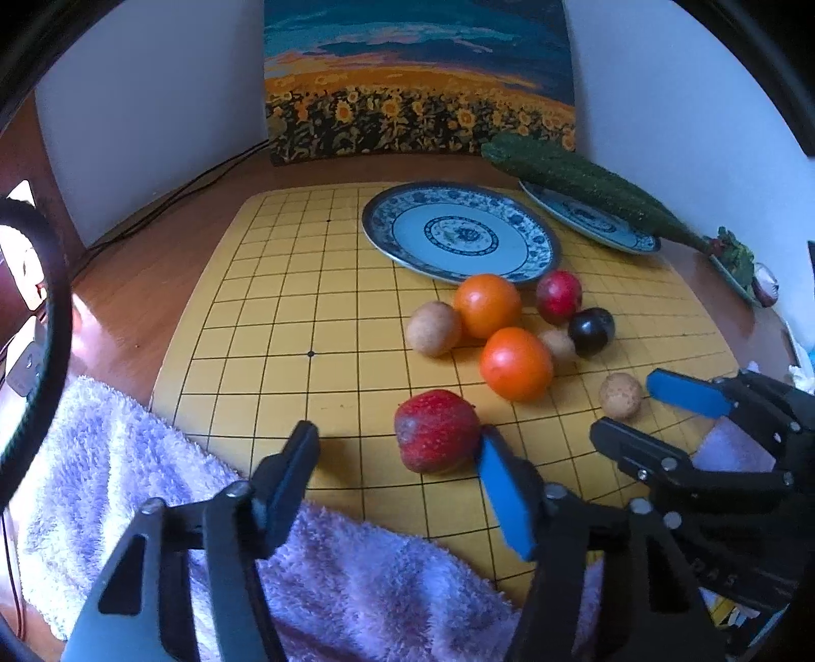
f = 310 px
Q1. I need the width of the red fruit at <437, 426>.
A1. 2.9 cm

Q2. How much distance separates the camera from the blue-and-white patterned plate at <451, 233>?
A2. 22.0 cm

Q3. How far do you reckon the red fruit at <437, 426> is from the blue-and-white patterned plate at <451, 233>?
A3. 16.6 cm

